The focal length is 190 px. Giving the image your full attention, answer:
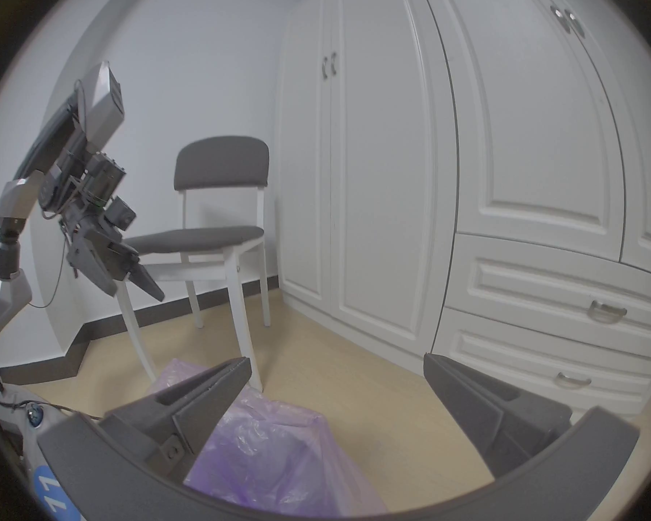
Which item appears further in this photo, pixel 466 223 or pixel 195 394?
pixel 466 223

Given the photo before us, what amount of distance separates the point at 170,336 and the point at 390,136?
1.103 meters

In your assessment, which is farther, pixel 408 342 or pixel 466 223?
pixel 408 342

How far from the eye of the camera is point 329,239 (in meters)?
0.675

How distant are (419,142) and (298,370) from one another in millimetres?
739

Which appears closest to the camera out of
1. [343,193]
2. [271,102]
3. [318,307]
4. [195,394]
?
[195,394]

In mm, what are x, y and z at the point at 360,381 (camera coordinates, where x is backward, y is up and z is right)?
(-503, -368, 104)

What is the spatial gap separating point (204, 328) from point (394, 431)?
33.06 inches

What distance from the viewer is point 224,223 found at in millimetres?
963

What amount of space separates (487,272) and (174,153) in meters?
1.303

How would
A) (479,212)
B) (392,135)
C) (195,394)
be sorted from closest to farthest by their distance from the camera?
(195,394)
(479,212)
(392,135)

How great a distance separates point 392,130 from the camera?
43.1 centimetres

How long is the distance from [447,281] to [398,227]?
18.9 cm

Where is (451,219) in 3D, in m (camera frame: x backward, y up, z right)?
(-0.375, 0.095, 0.289)

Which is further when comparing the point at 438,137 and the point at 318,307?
the point at 318,307

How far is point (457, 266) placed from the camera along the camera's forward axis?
0.378m

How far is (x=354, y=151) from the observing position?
1.742 ft

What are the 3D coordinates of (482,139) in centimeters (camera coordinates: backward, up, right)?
(-28.5, 26.3, 33.4)

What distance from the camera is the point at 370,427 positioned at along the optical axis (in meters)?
0.353

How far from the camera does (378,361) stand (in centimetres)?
58.7

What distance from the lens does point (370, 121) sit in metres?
0.469

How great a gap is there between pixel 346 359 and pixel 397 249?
1.346 ft

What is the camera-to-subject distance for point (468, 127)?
0.976 ft
